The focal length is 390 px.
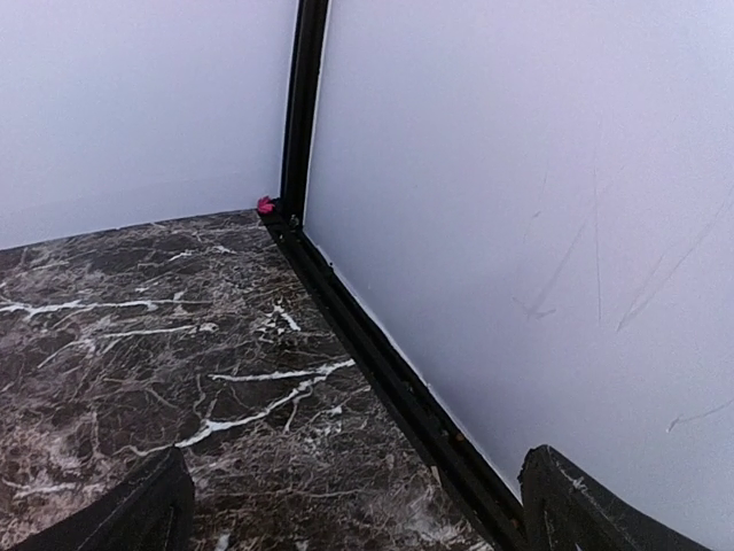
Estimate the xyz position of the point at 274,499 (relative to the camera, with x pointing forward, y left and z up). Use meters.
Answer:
(0.213, 0.051, -0.138)

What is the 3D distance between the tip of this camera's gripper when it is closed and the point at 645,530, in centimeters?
7.0

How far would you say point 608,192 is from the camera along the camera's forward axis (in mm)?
187

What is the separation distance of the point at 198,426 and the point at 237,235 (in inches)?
10.48

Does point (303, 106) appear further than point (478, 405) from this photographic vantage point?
Yes

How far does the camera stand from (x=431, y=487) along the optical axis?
9.27 inches

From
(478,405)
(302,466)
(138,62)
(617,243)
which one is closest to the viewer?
(617,243)

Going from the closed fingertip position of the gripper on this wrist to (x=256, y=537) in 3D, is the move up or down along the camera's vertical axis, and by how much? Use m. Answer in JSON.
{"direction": "down", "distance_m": 0.101}

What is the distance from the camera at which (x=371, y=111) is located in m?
0.379

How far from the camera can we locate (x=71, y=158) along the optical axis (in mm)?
382

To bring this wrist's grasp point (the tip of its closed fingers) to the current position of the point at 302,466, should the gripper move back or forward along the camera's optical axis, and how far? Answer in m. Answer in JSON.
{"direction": "forward", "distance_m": 0.143}

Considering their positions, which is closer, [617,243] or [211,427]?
[617,243]

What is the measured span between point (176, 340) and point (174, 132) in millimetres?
282

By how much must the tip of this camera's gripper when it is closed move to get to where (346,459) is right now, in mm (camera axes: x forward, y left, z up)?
(152, 7, -72)

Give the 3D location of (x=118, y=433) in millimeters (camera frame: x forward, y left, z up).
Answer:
(225, 166, -110)

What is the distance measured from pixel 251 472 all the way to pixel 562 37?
1.099ft

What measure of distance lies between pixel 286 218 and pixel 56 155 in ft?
1.106

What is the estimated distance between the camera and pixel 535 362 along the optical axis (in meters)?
0.253

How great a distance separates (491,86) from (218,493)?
1.069ft

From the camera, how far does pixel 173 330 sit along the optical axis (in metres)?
0.319

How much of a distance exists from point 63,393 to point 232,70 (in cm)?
40.8

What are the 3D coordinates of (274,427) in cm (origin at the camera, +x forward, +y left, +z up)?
(25.9, 5.7, -10.6)

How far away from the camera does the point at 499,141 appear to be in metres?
0.250

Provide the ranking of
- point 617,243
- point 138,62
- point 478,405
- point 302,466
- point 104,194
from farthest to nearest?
point 104,194 → point 138,62 → point 478,405 → point 302,466 → point 617,243

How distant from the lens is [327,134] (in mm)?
472

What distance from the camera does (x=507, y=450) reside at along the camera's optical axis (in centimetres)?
27.9

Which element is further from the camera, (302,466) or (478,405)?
(478,405)
